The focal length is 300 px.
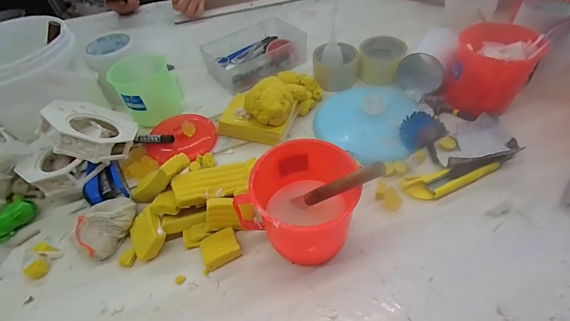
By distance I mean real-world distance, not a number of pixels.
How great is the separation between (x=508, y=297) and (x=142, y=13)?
1.094 metres

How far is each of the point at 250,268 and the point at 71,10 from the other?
226.8 cm

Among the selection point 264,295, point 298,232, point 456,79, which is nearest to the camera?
point 298,232

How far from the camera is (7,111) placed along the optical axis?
1.441 feet

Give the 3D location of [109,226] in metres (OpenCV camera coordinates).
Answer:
(-0.226, 0.086, 0.395)

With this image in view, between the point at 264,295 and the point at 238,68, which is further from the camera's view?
the point at 238,68

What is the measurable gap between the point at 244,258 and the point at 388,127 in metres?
0.303

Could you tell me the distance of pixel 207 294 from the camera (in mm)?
358

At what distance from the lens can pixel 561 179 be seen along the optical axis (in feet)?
1.349

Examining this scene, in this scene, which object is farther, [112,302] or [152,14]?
[152,14]

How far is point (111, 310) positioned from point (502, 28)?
67.4 cm

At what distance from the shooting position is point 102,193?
17.01 inches

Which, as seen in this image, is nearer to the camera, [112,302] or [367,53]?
[112,302]

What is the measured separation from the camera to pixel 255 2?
35.08 inches

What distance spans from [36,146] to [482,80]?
0.686 metres

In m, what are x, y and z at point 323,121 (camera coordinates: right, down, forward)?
(0.067, -0.068, 0.521)

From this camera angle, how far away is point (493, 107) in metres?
0.466

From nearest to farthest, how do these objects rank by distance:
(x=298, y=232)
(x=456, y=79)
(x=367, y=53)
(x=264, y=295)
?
(x=298, y=232) → (x=264, y=295) → (x=456, y=79) → (x=367, y=53)

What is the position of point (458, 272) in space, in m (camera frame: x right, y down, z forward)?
(0.203, 0.131, 0.348)

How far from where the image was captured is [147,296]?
0.361 metres

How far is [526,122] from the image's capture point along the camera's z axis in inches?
18.59

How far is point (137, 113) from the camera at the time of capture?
0.516 m

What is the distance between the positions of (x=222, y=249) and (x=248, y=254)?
0.035 m
